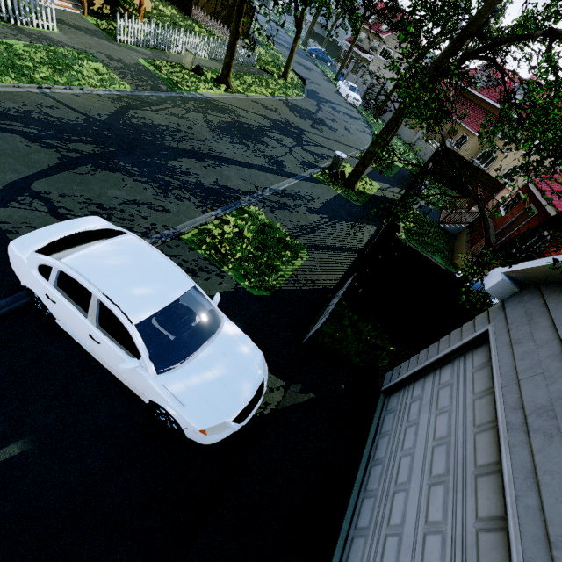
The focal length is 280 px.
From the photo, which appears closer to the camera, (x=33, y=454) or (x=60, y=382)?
(x=33, y=454)

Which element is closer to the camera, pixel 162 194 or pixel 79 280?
pixel 79 280

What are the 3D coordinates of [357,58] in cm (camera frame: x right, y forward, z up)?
(1256, 4594, 3639)

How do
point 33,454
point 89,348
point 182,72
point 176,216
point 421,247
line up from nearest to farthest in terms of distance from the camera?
point 33,454 < point 89,348 < point 176,216 < point 421,247 < point 182,72

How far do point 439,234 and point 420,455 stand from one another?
44.9 feet

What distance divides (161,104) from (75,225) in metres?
9.36

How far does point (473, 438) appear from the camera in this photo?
3.21m

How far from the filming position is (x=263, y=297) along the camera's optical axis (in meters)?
6.90

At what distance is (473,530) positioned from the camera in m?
2.54

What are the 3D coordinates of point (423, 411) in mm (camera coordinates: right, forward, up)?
(2206, 4344, -2016)

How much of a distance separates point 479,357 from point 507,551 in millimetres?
2397

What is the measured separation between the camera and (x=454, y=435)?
3.49 m

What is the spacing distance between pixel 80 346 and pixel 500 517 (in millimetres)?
5696

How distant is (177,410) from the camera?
378cm

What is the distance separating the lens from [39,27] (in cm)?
1116

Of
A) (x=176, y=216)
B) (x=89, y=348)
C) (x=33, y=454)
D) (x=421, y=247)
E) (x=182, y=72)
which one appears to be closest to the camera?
(x=33, y=454)

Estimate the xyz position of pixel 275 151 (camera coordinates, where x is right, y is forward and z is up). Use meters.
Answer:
(-0.27, 13.43, 6.19)

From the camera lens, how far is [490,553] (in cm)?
230

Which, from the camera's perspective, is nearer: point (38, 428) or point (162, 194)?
point (38, 428)

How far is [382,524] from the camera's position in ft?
11.5

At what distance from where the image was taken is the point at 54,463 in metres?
3.58

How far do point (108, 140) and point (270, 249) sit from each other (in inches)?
237

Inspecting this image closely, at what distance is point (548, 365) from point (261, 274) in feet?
18.6
